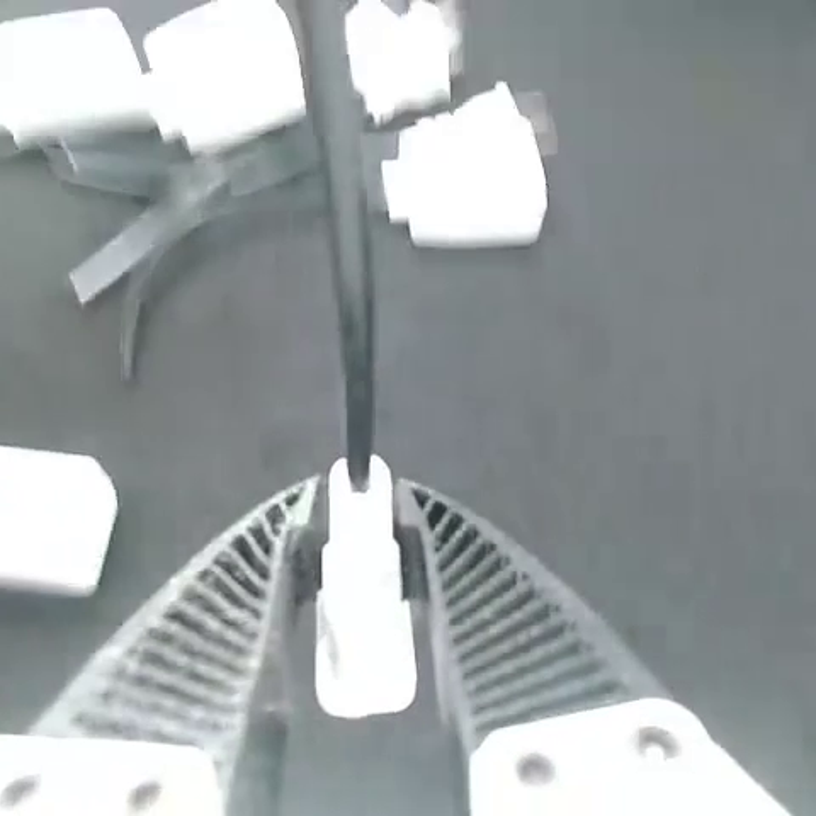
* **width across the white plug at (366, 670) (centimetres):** 1.2
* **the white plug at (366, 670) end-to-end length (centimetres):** 3.7
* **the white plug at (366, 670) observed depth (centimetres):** 12.0
